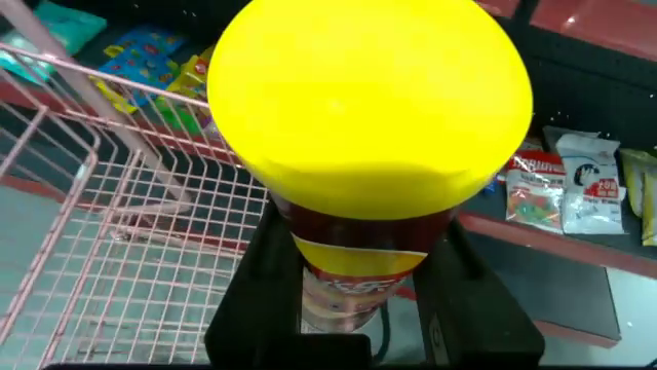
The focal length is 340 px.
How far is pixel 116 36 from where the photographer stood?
70.3 centimetres

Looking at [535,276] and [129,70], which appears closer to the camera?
[129,70]

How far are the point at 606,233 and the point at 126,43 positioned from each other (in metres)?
1.058

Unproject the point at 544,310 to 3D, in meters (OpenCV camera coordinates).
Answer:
(0.672, 0.366, 1.032)

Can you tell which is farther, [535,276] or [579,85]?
[535,276]

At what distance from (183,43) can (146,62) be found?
0.110 m

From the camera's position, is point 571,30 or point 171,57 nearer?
point 571,30

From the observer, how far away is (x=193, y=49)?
0.722m

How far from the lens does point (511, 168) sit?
0.681 meters

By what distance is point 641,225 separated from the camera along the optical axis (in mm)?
718

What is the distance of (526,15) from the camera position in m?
0.320

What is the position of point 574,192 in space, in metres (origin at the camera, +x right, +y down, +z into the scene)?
(0.511, -0.001, 0.687)

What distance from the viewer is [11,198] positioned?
1008mm

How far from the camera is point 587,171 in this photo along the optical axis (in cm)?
70.2

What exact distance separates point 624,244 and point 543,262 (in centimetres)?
45.3

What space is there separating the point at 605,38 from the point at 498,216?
39.4 centimetres

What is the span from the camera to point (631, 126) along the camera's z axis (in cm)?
77.6
